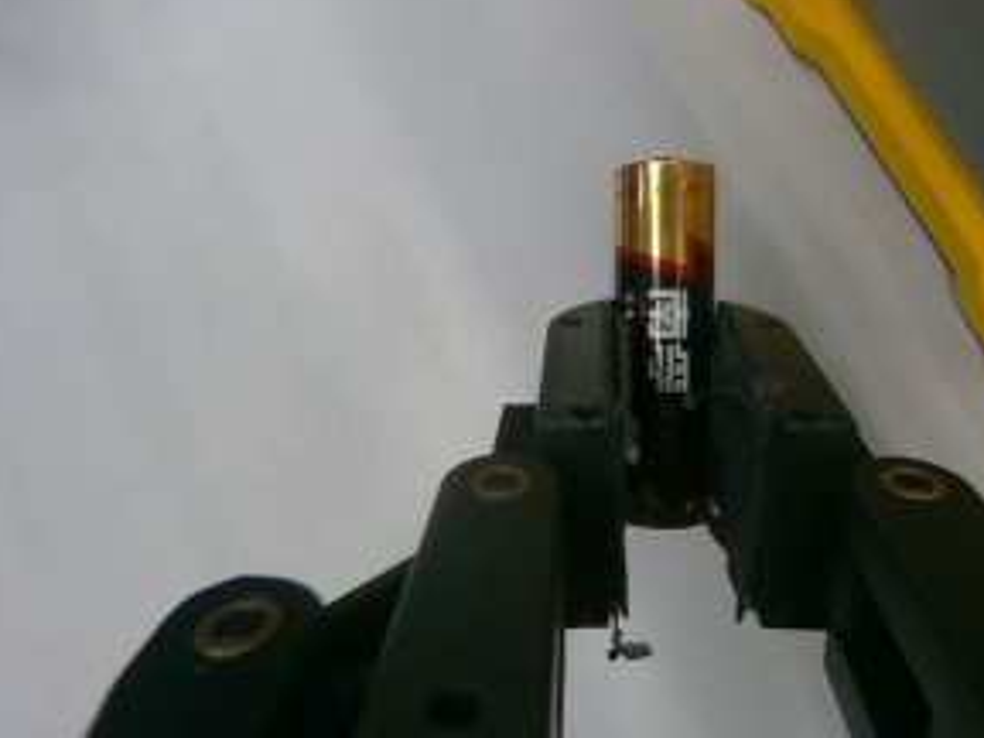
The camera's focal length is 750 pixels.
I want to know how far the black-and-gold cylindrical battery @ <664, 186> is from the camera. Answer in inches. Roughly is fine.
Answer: About 3 inches from the camera.
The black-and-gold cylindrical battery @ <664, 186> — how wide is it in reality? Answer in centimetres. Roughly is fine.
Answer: My estimate is 1 centimetre.
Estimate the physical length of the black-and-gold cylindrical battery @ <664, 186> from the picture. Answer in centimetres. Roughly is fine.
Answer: 5 centimetres, roughly.
